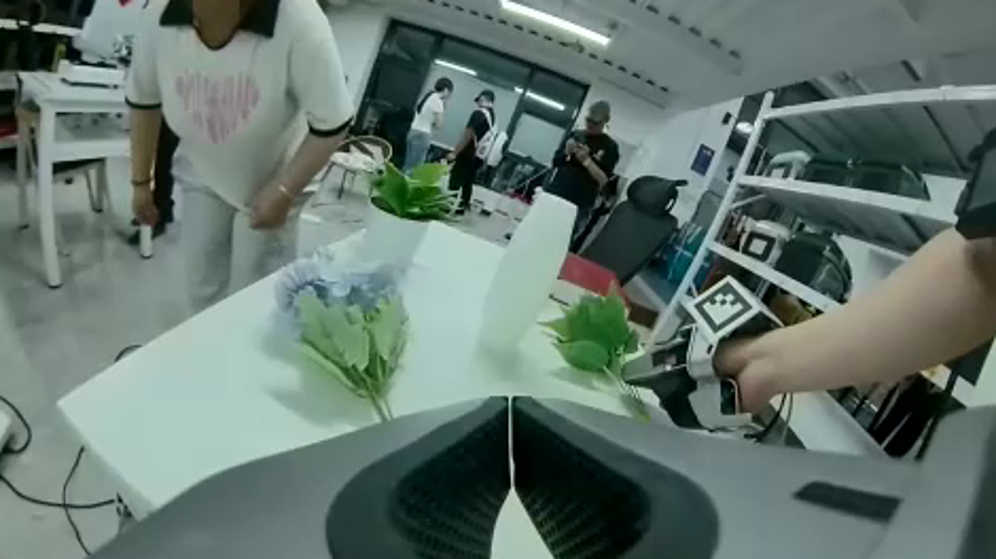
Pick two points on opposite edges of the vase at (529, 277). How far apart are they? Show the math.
Physical size ≈ 7.1 cm
Endpoints: (498, 263), (552, 287)
Size in pixels = √((552 − 498)² + (287 − 263)²) = 59 px
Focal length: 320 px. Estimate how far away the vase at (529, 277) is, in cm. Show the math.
Depth = focal length × physical size ÷ size in pixels = 320 × 7.1 ÷ 59 = 38.5 cm
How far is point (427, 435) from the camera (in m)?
0.075
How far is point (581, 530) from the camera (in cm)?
6.7
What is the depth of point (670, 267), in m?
4.326
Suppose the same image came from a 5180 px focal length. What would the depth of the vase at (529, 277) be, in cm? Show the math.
Depth = focal length × physical size ÷ size in pixels = 5180 × 7.1 ÷ 59 = 623.4 cm
